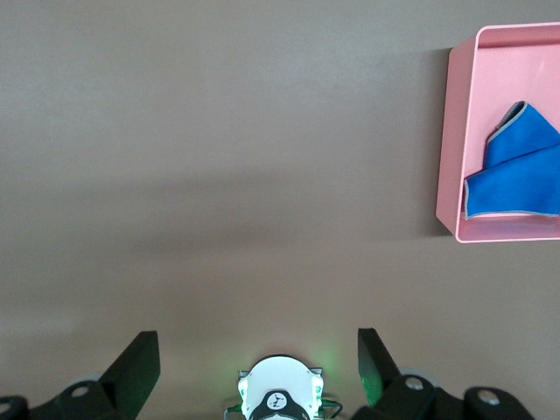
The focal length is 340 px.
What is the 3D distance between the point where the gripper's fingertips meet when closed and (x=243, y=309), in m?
0.57

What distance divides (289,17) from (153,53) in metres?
0.24

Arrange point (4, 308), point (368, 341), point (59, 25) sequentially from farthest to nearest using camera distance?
1. point (4, 308)
2. point (59, 25)
3. point (368, 341)

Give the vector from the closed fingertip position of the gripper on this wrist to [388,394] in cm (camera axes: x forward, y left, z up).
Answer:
(-6.2, -4.3, 0.4)

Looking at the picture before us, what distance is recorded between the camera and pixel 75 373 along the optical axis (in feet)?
2.53

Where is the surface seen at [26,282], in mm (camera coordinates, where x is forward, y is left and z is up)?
(707, 539, -149)

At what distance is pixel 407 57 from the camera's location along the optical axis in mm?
564

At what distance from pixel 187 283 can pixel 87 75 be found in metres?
0.42

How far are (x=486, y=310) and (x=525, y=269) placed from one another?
0.370ft

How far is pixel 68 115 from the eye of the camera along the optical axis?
0.60m

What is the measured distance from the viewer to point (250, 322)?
72.0 centimetres

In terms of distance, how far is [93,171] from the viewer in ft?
2.08

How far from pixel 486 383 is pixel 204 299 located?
0.65 metres

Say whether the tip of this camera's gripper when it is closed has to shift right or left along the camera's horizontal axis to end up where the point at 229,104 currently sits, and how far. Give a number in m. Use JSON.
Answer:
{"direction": "left", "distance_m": 0.081}

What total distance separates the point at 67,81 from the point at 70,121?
0.07m

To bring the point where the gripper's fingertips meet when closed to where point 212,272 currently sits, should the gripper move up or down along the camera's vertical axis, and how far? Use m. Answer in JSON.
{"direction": "down", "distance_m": 0.065}

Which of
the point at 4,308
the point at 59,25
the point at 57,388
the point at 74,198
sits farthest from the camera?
the point at 57,388

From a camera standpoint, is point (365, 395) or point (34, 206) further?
point (365, 395)

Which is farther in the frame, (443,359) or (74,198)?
(443,359)

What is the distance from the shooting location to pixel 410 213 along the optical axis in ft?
2.10

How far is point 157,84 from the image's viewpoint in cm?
58.6

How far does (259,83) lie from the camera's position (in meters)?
0.58

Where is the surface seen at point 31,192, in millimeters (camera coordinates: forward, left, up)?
(650, 486, 36)

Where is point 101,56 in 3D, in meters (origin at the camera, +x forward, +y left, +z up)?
(0.575, 0.310, 0.266)

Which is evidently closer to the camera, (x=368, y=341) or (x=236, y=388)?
(x=368, y=341)

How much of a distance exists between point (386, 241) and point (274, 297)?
0.25m

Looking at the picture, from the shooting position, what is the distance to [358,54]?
56.5cm
